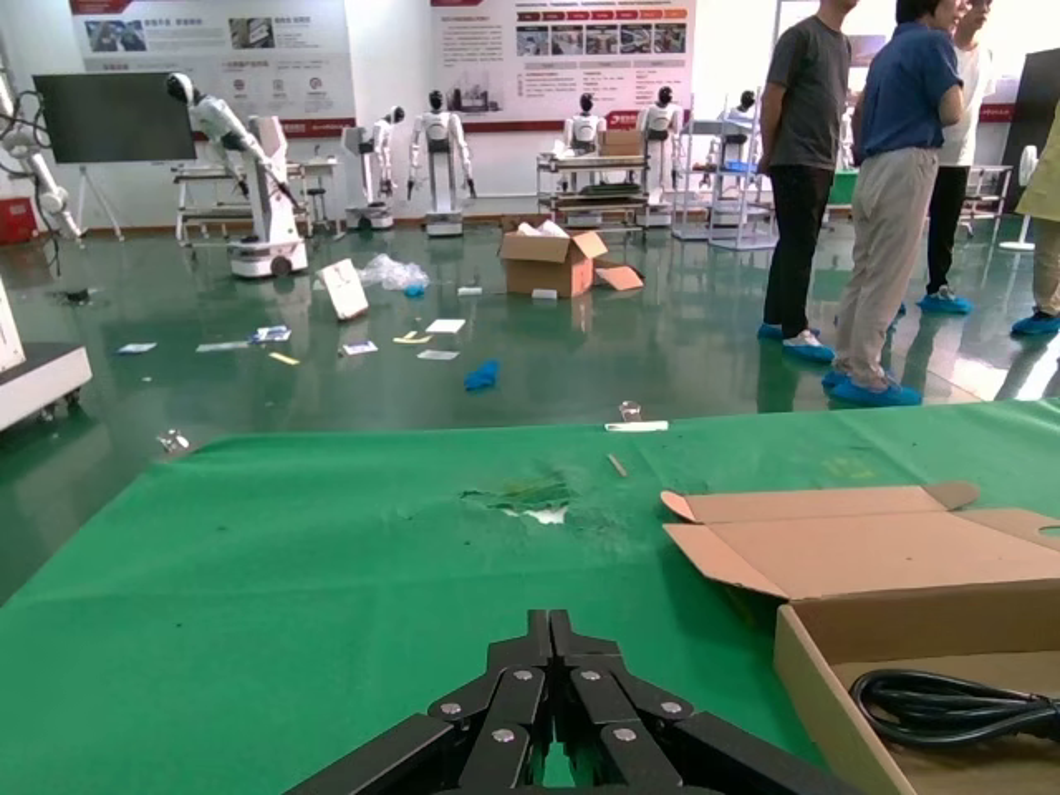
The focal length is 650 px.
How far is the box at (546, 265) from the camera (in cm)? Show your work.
True size ~ 52.8 cm
Opposite edges: (506, 266), (592, 264)
Apparent size = sqrt((592 - 506)**2 + (266 - 264)**2) = 86 px
Distance from the camera = focal length * true size / apparent size = 650 * 52.8 / 86 = 399.1 cm
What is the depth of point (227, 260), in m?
4.870
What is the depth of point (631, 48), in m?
5.193
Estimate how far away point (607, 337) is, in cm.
336.6
